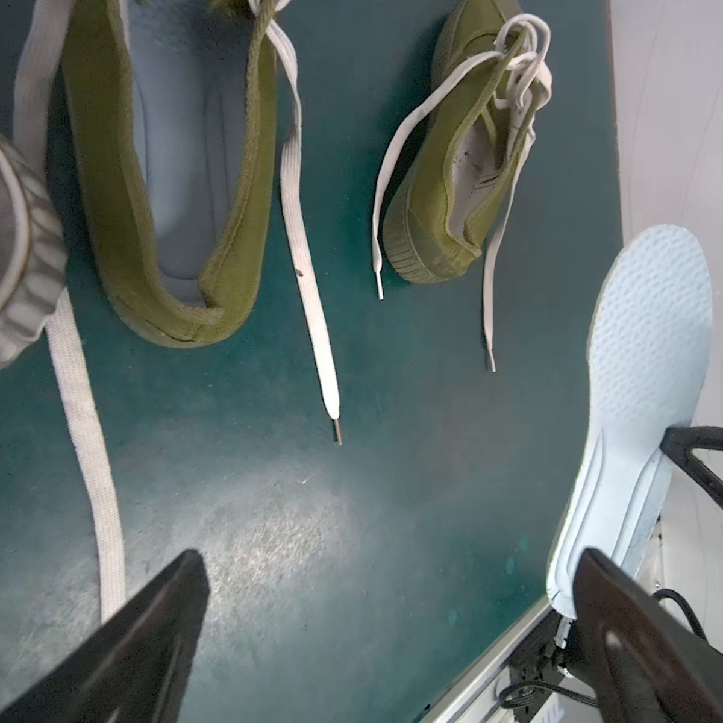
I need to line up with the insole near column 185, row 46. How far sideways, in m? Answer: Left: 0.109 m
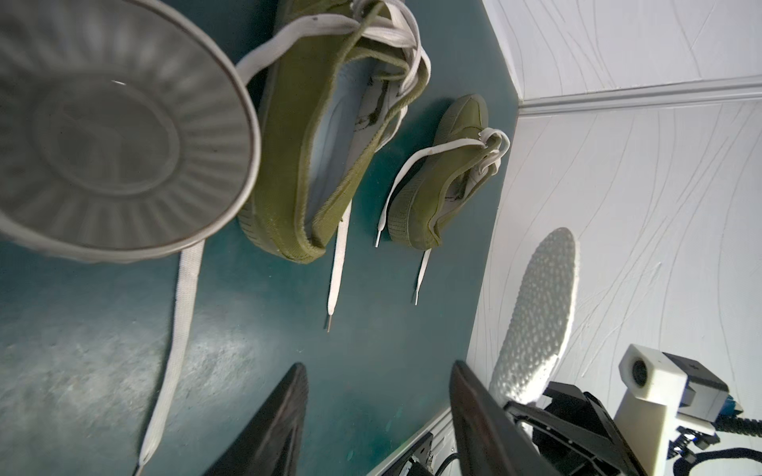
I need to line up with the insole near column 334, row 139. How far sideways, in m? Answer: Left: 0.039 m
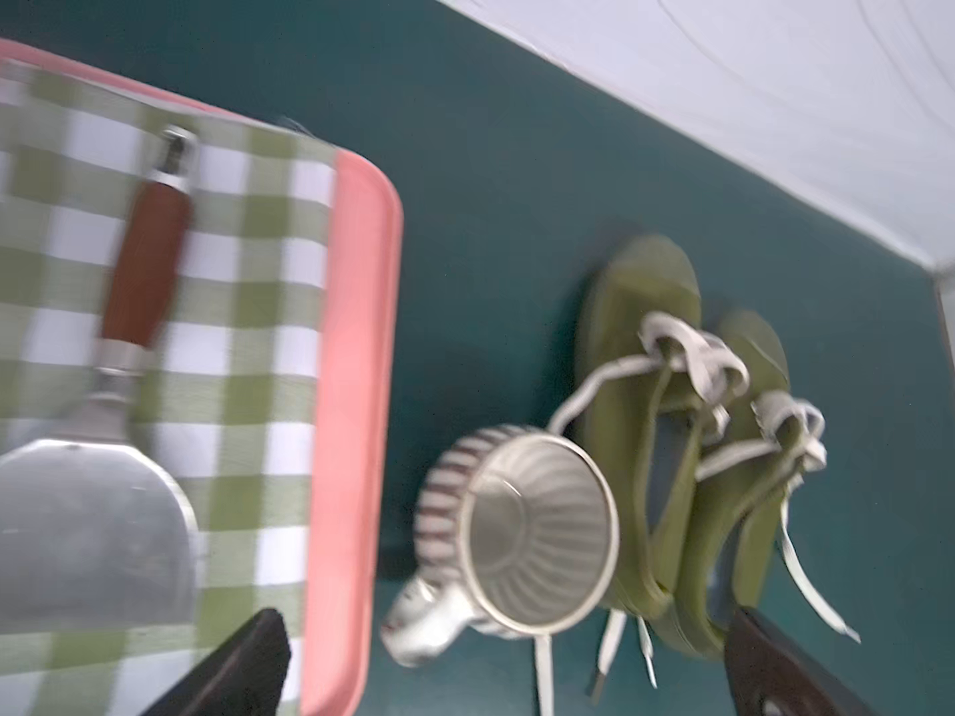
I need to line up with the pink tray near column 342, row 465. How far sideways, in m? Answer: Left: 0.087 m
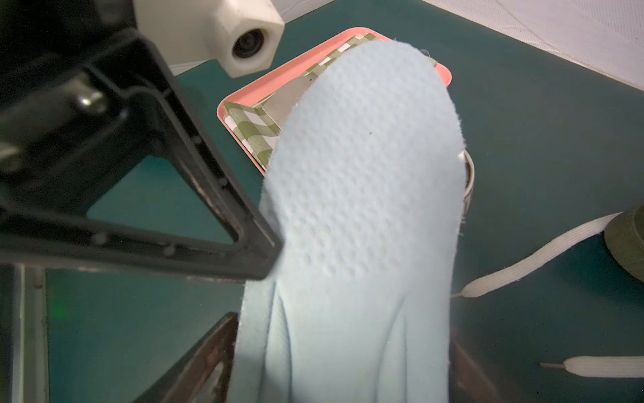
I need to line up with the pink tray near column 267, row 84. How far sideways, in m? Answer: Left: 0.104 m
